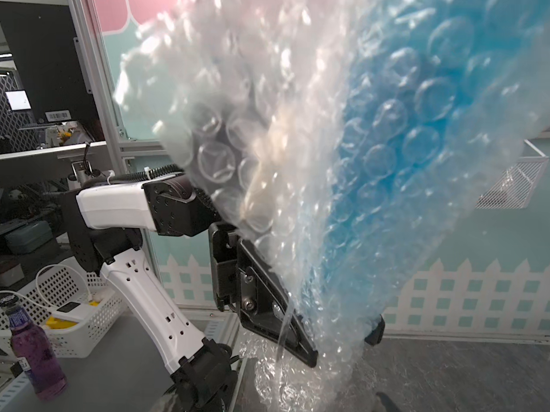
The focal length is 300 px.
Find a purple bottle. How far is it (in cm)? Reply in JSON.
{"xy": [38, 359], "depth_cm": 58.0}
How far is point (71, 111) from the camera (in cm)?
73.0
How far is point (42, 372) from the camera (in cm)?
59.0
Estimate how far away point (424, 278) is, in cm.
71.5
